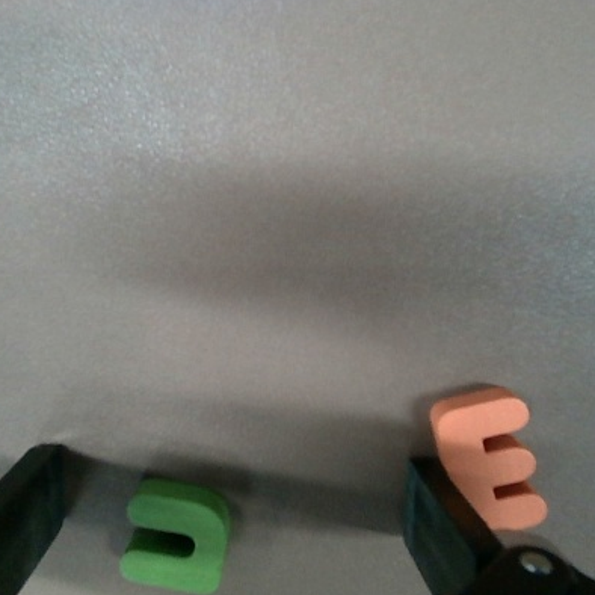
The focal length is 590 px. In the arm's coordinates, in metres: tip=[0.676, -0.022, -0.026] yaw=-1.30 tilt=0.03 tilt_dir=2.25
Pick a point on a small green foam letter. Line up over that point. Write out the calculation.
Small green foam letter: at (177, 545)
Where the gripper would land: (238, 479)
Offset right in the picture ≈ -0.013 m
Offset up in the picture ≈ -0.005 m
Picture right, in the arm's axes = (cos(yaw), sin(yaw)) = (cos(-1.30), sin(-1.30)) = (0.267, -0.964)
Picture up, in the arm's axes = (-sin(yaw), cos(yaw)) = (0.964, 0.267)
Move = offset right × picture right + offset up × picture up = -0.013 × (0.267, -0.964) + (-0.005) × (0.964, 0.267) = (-0.008, 0.011) m
New position = tip + move = (0.676, -0.022) + (-0.008, 0.011) = (0.668, -0.011) m
Length of the move = √((-0.008)² + 0.011²) = 0.014 m
Lined up already (within 0.02 m)? 0.014 < 0.02, so yes
